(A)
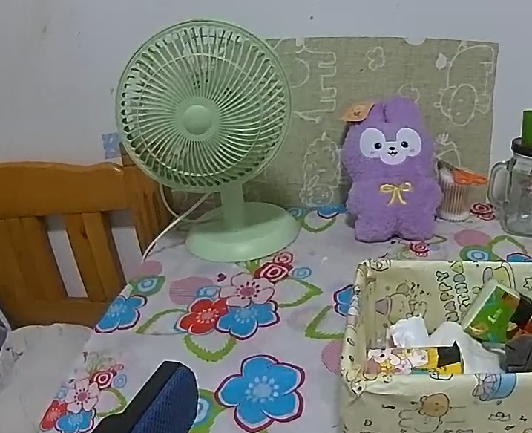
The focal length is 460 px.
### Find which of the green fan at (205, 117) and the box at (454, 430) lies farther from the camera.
The green fan

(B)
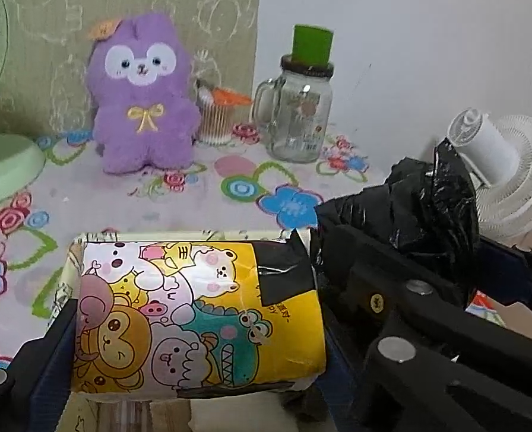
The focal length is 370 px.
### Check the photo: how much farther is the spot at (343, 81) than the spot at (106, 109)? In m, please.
Around 0.215 m

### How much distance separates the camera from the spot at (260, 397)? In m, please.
Around 0.199 m

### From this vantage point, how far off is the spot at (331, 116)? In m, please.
Around 0.649 m

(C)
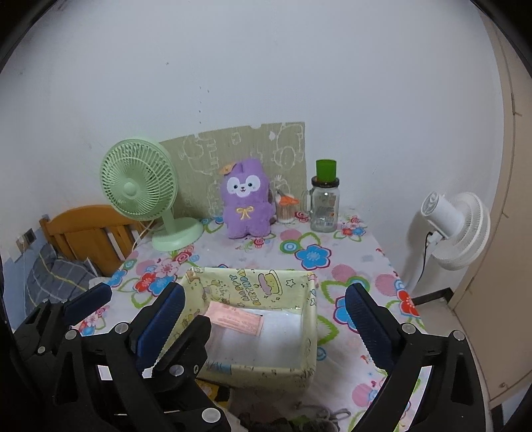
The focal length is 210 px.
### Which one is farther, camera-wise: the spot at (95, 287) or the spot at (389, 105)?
The spot at (389, 105)

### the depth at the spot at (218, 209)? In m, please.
Around 0.660 m

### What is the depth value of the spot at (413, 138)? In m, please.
Around 0.498 m

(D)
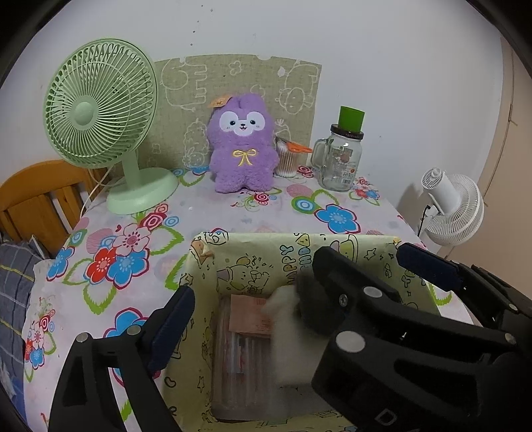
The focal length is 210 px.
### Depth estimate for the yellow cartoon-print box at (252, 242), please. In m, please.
Around 0.159 m

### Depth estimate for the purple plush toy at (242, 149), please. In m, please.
Around 0.349 m

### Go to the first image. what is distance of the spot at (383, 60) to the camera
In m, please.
Around 0.664 m

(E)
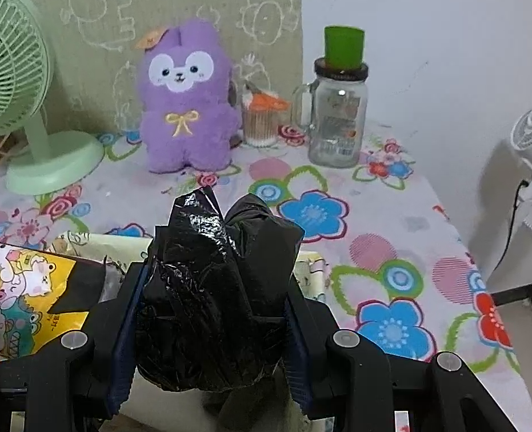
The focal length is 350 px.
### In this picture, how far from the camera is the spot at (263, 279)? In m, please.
Around 0.095 m

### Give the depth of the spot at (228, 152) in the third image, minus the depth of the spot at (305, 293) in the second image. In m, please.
0.460 m

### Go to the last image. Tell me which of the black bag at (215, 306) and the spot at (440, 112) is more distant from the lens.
The spot at (440, 112)

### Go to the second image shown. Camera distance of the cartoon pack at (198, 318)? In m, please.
Around 0.096 m

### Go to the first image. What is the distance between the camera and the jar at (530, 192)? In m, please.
Around 0.569 m

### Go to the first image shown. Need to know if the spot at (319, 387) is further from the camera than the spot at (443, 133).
Nope

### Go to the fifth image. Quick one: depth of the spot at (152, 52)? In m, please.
Around 0.433 m

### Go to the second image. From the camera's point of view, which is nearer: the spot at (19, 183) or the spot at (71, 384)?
The spot at (71, 384)

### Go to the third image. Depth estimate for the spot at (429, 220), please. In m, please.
Around 0.497 m

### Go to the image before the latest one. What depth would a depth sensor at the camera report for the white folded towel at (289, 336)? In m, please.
Around 0.146 m

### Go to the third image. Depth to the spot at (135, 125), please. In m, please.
Around 0.508 m

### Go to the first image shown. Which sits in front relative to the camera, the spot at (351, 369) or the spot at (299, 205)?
The spot at (351, 369)

